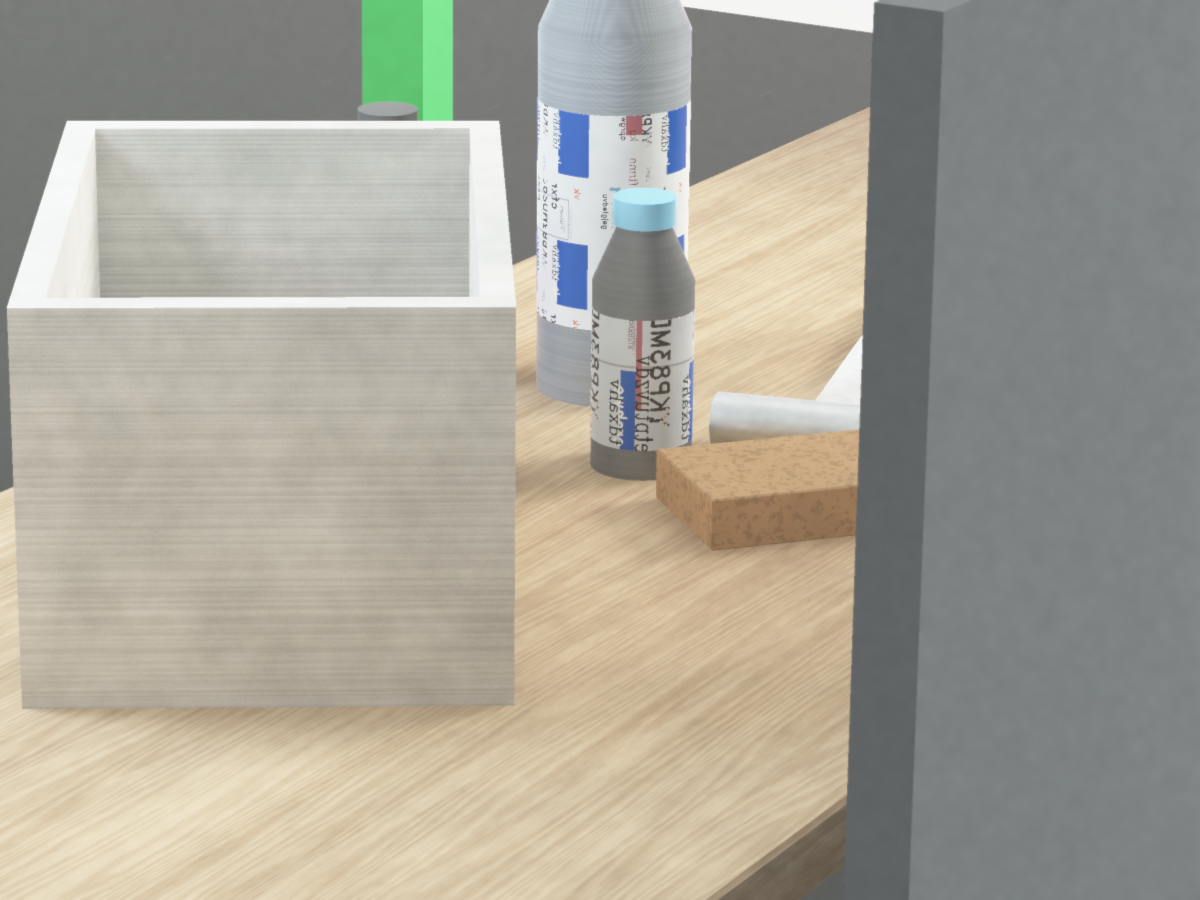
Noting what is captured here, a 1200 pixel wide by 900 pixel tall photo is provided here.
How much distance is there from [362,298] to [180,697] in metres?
0.182

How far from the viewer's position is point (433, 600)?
1626 mm

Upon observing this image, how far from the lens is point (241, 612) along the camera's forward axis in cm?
162.3

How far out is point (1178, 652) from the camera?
4.106 feet

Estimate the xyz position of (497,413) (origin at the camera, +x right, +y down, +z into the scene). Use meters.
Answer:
(-0.041, -0.015, 1.601)

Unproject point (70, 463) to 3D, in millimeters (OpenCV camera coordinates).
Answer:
(-211, 5, 1600)

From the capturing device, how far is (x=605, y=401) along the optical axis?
6.242 ft

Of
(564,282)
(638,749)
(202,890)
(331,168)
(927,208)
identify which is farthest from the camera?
(564,282)

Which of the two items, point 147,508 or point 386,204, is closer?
point 147,508

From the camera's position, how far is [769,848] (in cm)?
151.2

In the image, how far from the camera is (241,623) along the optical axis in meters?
1.625

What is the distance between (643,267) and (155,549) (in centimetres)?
35.5

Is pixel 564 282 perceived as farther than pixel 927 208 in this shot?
Yes

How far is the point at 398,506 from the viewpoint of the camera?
1.612 metres

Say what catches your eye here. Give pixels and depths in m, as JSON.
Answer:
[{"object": "box", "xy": [763, 489], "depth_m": 1.823}]

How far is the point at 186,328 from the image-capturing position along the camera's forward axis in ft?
5.196

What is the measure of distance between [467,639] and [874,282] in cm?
60.3

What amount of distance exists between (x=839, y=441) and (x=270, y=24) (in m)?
5.089
